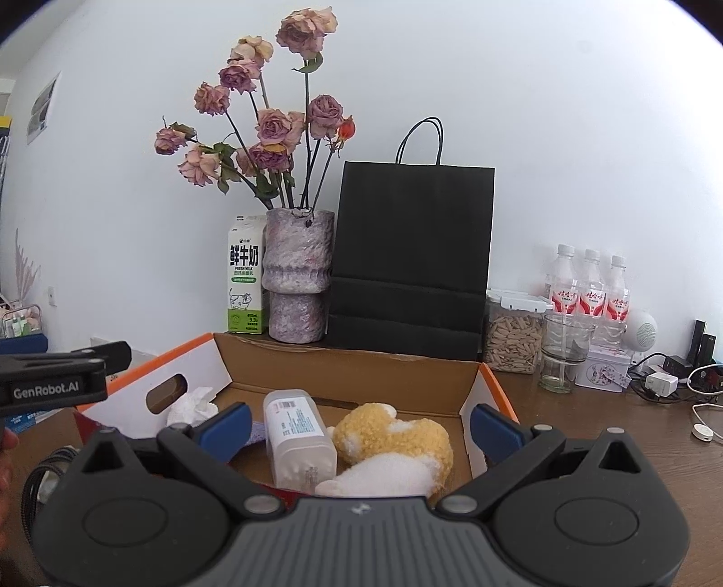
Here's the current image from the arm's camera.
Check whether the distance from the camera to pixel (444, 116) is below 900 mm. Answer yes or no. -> yes
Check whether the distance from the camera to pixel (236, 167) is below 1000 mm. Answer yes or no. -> yes
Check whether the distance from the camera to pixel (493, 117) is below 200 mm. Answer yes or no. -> no
